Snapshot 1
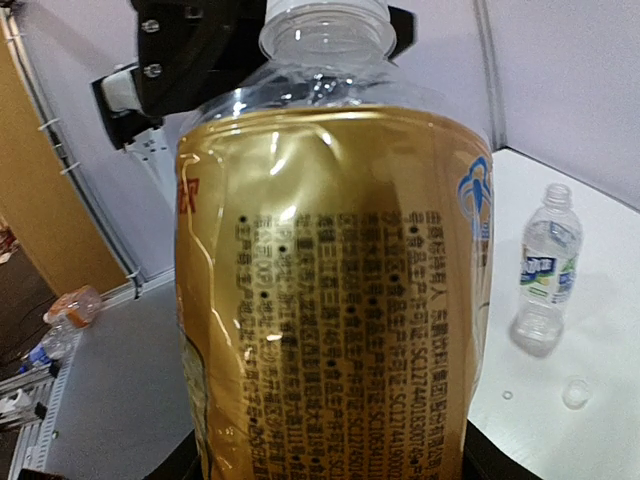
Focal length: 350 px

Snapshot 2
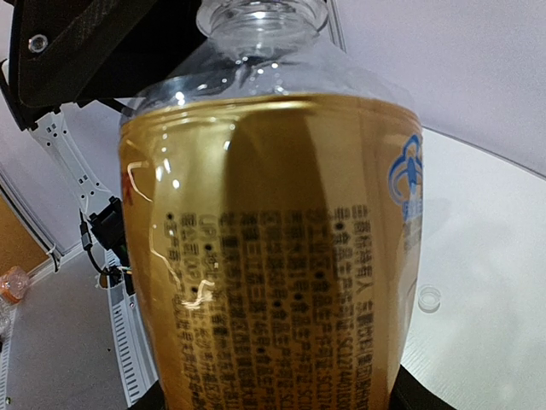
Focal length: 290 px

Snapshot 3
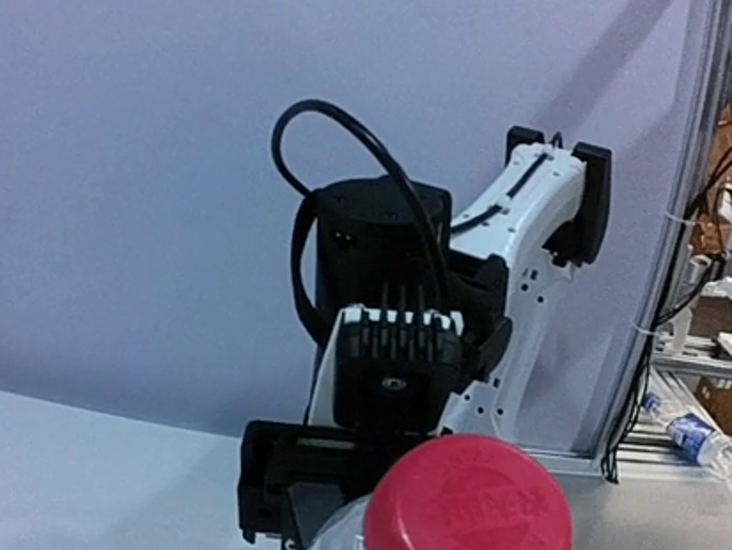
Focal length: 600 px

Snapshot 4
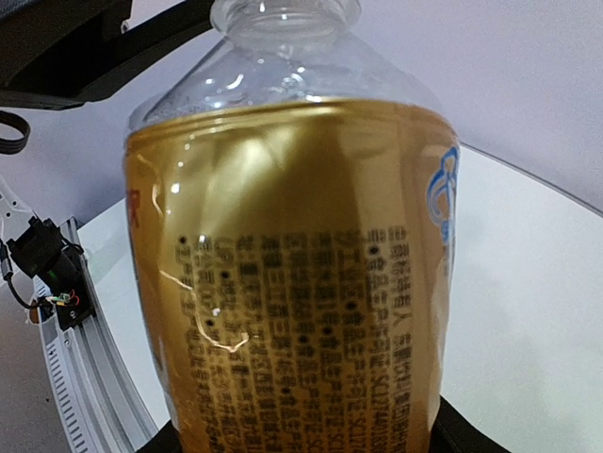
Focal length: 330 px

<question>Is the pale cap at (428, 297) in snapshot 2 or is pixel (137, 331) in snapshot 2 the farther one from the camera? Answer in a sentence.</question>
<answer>Checking the pale cap at (428, 297) in snapshot 2 against pixel (137, 331) in snapshot 2, the farther from the camera turns out to be pixel (137, 331) in snapshot 2.</answer>
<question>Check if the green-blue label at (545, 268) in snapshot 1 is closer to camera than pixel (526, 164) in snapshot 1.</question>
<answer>yes</answer>
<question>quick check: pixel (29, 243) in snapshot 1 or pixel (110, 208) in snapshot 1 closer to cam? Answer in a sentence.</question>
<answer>Between pixel (29, 243) in snapshot 1 and pixel (110, 208) in snapshot 1, the one closer to the camera is pixel (110, 208) in snapshot 1.</answer>
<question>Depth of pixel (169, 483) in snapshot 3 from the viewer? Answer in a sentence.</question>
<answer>Judging by eye, pixel (169, 483) in snapshot 3 is 64.2 cm from the camera.</answer>
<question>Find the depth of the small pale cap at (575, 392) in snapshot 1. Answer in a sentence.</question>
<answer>From where the picture was taken, the small pale cap at (575, 392) in snapshot 1 is about 28.1 cm away.</answer>
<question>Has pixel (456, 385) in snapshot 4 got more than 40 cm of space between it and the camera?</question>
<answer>no</answer>
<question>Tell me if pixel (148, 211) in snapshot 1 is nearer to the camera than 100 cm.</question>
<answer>yes</answer>
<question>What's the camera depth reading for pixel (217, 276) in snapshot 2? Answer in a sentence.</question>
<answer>Pixel (217, 276) in snapshot 2 lies at roughly 5.2 cm from the camera.</answer>
